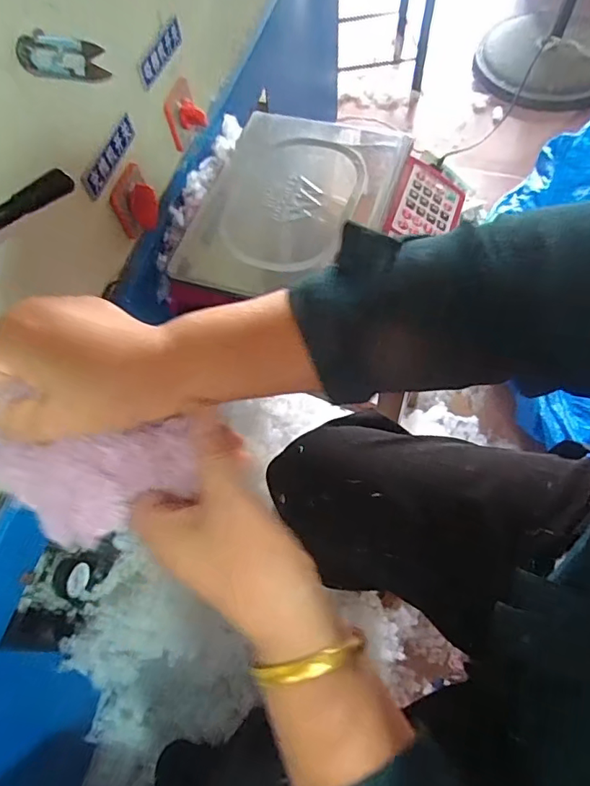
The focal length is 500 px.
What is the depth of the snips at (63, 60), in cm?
43.1
